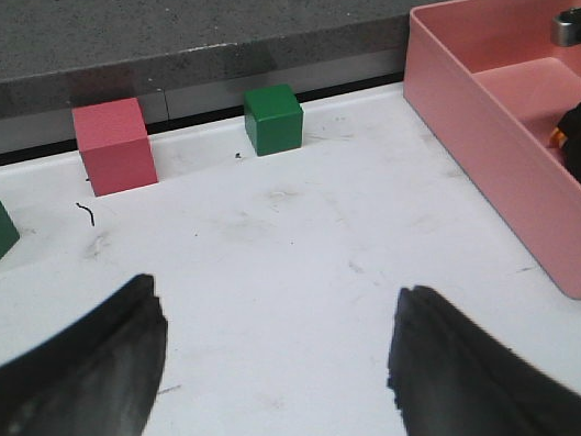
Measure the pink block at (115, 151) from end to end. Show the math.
Real span ≈ 8.2 cm
Edge pixels: (104, 104), (124, 189)
Apparent span = √((124 - 104)² + (189 - 104)²) = 87 px
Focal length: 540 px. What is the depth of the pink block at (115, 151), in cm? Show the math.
Distance = focal length · real span / apparent span = 540 · 8.2 / 87 = 50.9 cm
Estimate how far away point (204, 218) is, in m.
0.50
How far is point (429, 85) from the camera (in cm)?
55.4
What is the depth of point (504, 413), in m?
0.07
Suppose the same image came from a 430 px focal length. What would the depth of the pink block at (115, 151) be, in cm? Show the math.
Distance = focal length · real span / apparent span = 430 · 8.2 / 87 = 40.5 cm
